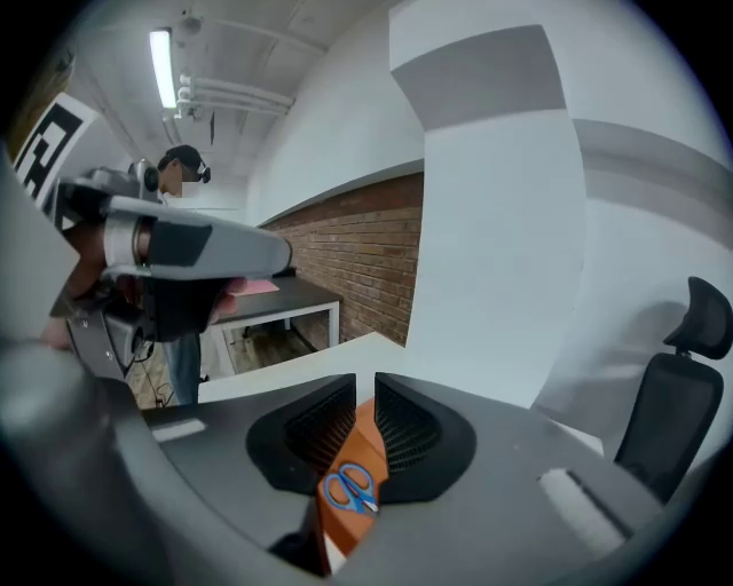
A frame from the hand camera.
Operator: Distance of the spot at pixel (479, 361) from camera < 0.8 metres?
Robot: Yes.
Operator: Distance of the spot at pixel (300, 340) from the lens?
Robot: Roughly 1.84 metres from the viewpoint.
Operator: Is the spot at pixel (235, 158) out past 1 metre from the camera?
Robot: Yes.
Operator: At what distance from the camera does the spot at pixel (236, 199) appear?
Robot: Somewhere near 3.67 metres.
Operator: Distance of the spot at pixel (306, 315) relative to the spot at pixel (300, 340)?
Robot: About 0.42 metres.
